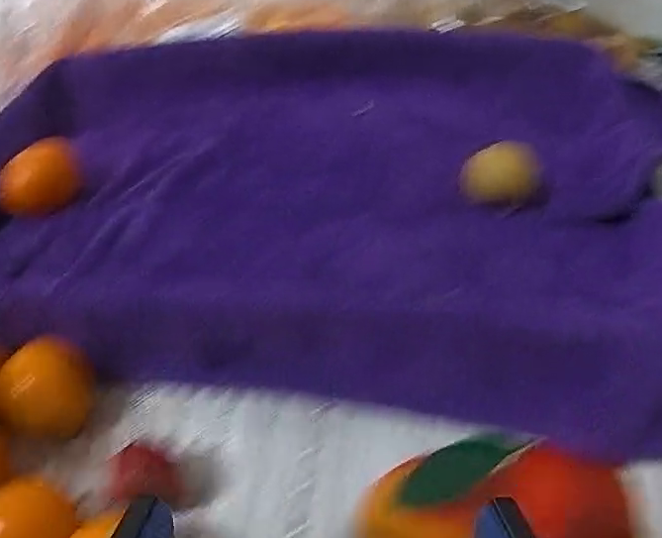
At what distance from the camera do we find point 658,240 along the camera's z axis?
0.19m

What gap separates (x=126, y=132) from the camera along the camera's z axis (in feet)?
1.08

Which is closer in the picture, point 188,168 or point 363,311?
point 363,311

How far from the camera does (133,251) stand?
0.817 feet

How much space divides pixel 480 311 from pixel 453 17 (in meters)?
0.24

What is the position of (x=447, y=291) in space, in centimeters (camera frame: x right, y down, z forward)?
(4.2, 0.8, 21.5)

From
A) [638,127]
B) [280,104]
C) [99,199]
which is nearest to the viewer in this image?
[638,127]

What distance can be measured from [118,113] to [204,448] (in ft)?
0.78

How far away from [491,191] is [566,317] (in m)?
0.09

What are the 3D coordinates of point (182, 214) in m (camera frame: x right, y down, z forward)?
(-0.065, -0.025, 0.264)

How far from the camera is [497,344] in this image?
16.5cm

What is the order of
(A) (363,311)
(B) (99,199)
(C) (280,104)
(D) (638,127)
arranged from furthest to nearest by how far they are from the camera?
1. (C) (280,104)
2. (B) (99,199)
3. (D) (638,127)
4. (A) (363,311)

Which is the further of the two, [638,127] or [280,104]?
[280,104]

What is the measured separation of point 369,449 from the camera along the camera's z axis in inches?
7.00

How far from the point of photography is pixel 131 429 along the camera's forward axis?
0.628 feet

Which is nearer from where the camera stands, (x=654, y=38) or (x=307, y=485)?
(x=307, y=485)

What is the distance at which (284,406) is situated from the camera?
0.19 m

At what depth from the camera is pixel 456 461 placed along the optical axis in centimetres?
17.2

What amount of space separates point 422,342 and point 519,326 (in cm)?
2.8

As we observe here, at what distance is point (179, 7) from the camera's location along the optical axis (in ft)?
1.22

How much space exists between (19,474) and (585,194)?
0.785 feet

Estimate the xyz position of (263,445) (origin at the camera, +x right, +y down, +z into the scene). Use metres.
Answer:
(-0.021, 0.054, 0.183)

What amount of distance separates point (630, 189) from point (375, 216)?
0.10 meters
